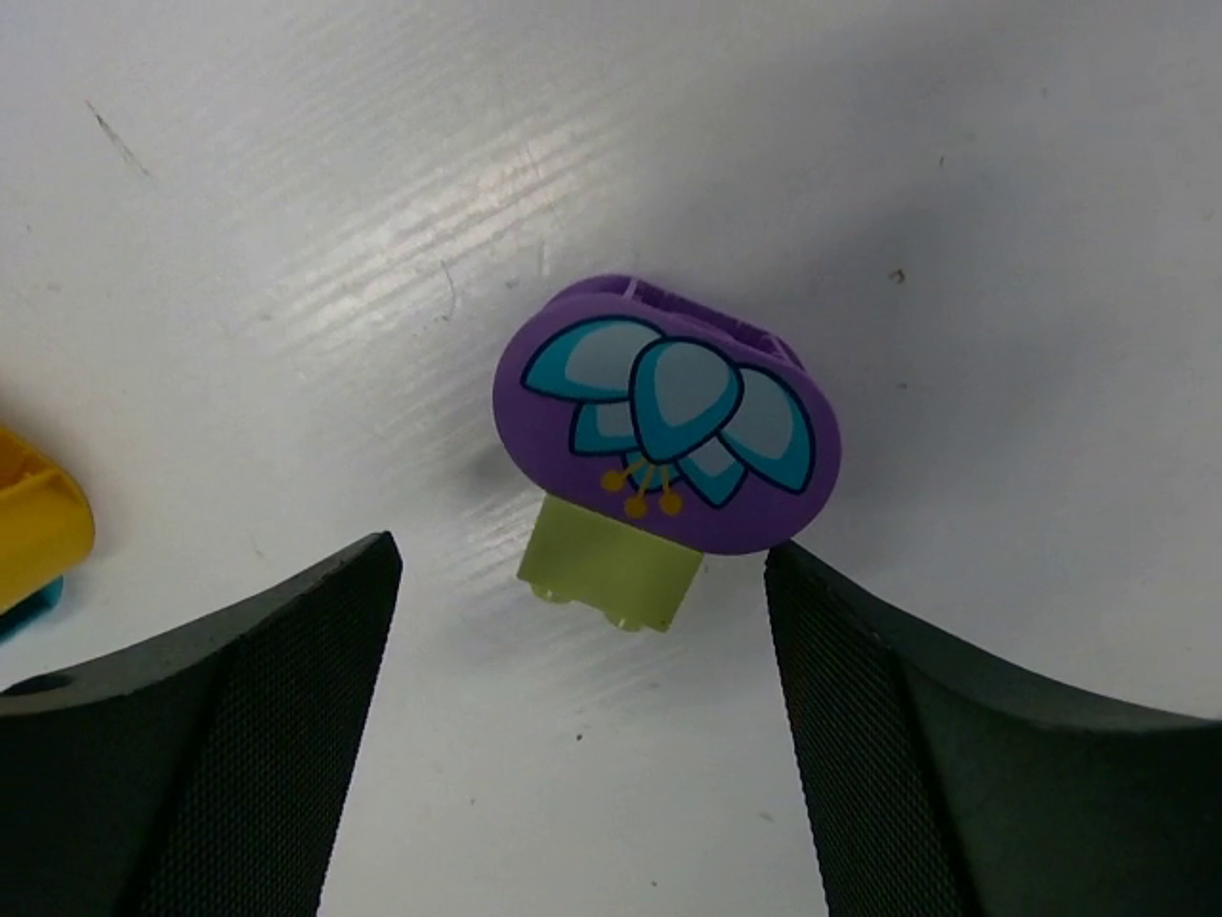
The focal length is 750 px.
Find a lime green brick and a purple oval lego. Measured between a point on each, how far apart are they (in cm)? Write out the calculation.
Lime green brick: at (611, 566), depth ≈ 14.4 cm
Purple oval lego: at (671, 411), depth ≈ 13.1 cm
Offset across the image ≈ 3.1 cm
Depth offset = 14.4 − 13.1 = 1.3 cm
Distance = √(offset across the image² + depth offset²) = √(3.1² + 1.3²) = 3.4 cm
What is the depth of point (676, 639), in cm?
18.3
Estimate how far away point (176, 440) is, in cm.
17.7
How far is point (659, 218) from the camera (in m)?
0.150
